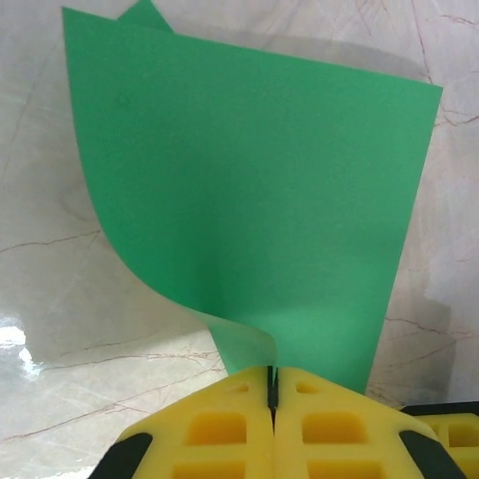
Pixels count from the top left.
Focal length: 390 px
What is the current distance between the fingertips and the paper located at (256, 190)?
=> 49 millimeters in a straight line.
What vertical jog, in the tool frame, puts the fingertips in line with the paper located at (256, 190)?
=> Move the gripper 40 millimeters up.
